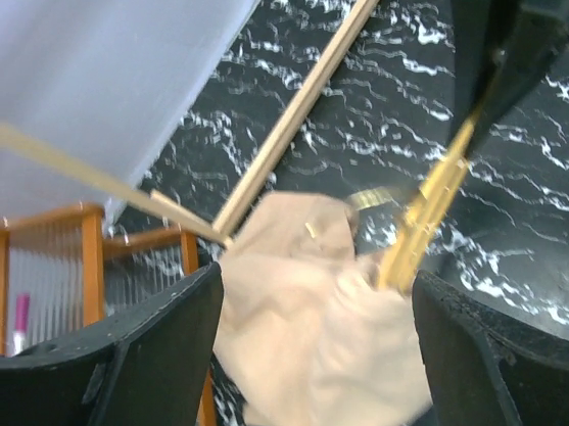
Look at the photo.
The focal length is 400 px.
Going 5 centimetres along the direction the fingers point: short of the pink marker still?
Yes.
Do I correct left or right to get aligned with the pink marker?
Left.
